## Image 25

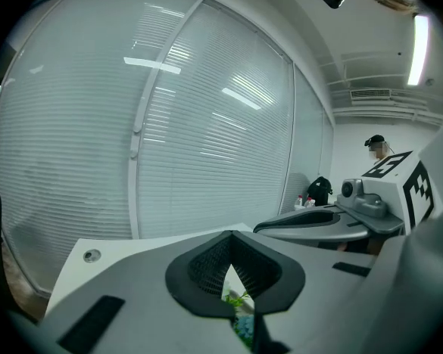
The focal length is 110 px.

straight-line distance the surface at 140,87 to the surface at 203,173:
503 millimetres
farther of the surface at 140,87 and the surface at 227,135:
The surface at 227,135
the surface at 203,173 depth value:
590 millimetres
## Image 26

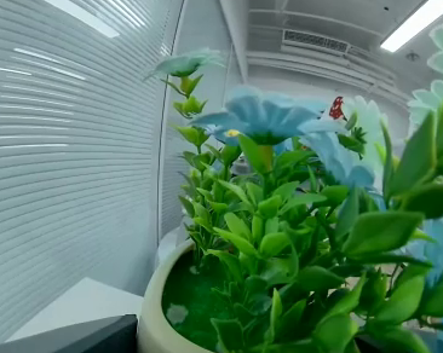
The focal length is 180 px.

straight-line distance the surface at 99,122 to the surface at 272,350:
682 millimetres
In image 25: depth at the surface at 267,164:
816 millimetres
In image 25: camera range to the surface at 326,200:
976 millimetres
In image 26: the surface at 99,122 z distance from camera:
539 millimetres
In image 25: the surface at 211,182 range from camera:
622 millimetres
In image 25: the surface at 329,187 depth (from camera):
999 millimetres
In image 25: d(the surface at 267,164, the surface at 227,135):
395 millimetres
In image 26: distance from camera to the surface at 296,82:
2963 millimetres
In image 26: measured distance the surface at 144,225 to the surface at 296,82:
3251 millimetres
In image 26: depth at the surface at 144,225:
834 millimetres
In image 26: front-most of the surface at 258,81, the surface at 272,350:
The surface at 272,350
